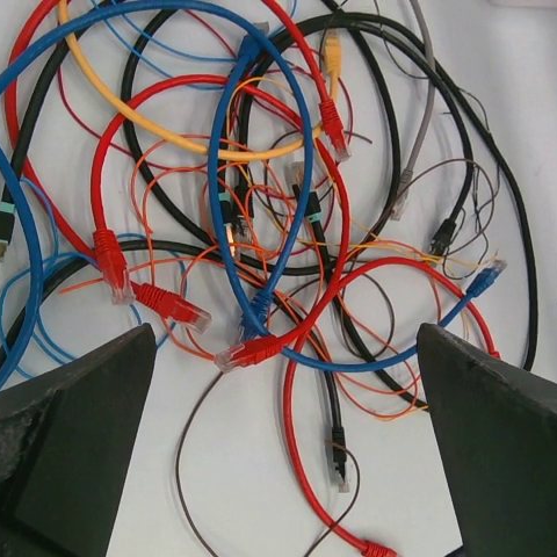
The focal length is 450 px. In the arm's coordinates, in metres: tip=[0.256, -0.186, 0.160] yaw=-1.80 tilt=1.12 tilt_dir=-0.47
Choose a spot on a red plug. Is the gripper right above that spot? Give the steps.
Red plug: pixel (108, 255)
Spot straight below the gripper: (179, 350)
Error right in the image: about -0.047 m
Error up in the image: about 0.049 m
Image right, in the arm's axes = (cos(yaw), sin(yaw)) = (cos(-1.80), sin(-1.80)) = (-0.227, -0.974)
Image up, in the arm's axes = (-sin(yaw), cos(yaw)) = (0.974, -0.227)
Move = error right * image right + error up * image up = -0.047 * (-0.227, -0.974) + 0.049 * (0.974, -0.227) = (0.058, 0.035) m
Goal = tip + move = (0.256, -0.186) + (0.058, 0.035) = (0.314, -0.151) m
Distance to move = sqrt(0.058^2 + 0.035^2) = 0.068 m
Lined up (within 0.02 m)? 0.068 >= 0.02, so no
